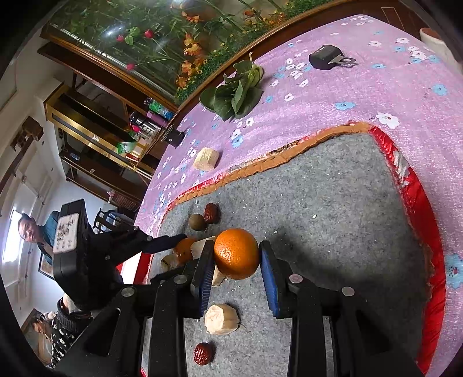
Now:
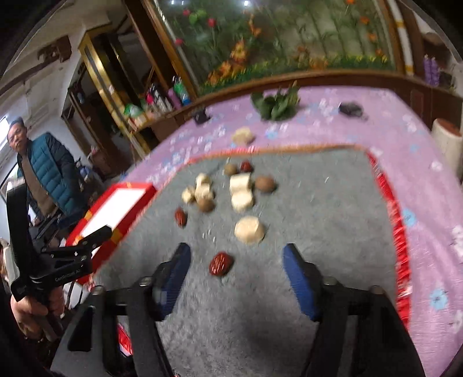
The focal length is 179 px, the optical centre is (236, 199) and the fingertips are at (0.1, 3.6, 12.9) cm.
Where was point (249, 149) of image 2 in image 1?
[214, 178]
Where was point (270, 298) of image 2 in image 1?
out of view
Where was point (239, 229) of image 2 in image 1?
[208, 324]
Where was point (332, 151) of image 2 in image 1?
[318, 147]
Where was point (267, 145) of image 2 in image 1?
[231, 163]
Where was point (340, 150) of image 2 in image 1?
[329, 142]
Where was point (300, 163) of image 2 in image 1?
[274, 185]
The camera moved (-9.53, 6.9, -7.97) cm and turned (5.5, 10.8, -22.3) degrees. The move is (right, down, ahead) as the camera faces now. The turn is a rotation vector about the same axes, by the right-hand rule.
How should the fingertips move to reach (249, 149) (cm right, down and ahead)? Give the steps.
Same point in image 1: (214, 178)
Lens distortion: small
Without the rotation = (214, 178) rotated by (-5.5, -10.8, 22.3) degrees = (186, 181)
Disparity in x = 186 − 249 = -63 px
Pixels from centre = 186 − 236 = -50 px
Depth = (focal length × move right − pixels from centre × move ahead) ÷ disparity = (179 × (-9.53) − (-50) × (-7.97)) ÷ (-63) = (-1705.87 − 398.5) ÷ (-63) = -2104.37 ÷ (-63) = 33.4 cm
Right of the camera ≈ 2.6 cm
Down from the camera ≈ -9.6 cm
From the fingertips = (right, down, depth) − fingertips = (2.6, -9.6, 33.4) − (0.1, 3.6, 12.9) = (2.5, -13.2, 20.5) cm
Would the fingertips close on that exact spot? no
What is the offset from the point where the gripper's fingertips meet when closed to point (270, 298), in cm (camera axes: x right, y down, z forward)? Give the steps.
Same point in image 1: out of view, so can't triangulate
Depth ≈ 14.2 cm
Right of the camera ≈ 3.1 cm
Down from the camera ≈ 9.0 cm
From the fingertips = (right, down, depth) − fingertips = (3.1, 9.0, 14.2) − (0.1, 3.6, 12.9) = (3.0, 5.4, 1.3) cm
Would the fingertips close on that exact spot? no
